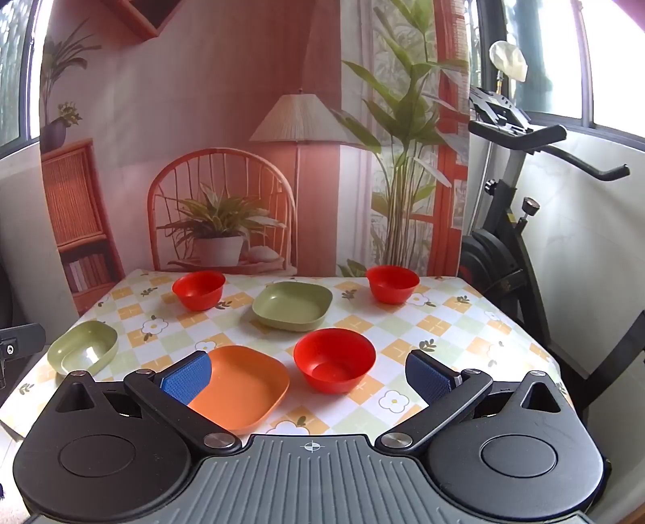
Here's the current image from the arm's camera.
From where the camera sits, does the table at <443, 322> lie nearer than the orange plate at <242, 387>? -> no
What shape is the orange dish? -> Rounded square
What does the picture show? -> A robot gripper faces a table with a checkered floral cloth holding red, green and orange dishes, with a printed room-scene backdrop and an exercise bike behind it.
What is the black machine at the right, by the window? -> An exercise bike
